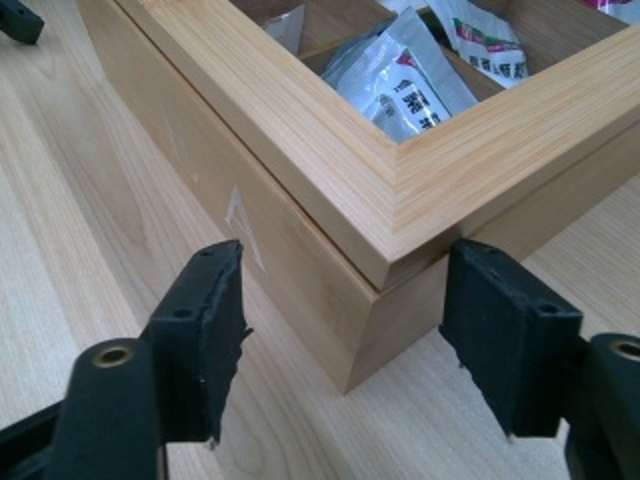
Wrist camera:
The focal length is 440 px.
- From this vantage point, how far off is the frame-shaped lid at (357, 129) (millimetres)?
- 103 mm
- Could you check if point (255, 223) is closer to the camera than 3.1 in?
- Nope
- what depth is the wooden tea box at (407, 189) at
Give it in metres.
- 0.095 m
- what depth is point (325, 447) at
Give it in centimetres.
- 14.6 cm
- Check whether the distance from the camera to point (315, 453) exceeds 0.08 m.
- Yep
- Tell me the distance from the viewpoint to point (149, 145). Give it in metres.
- 0.223 m
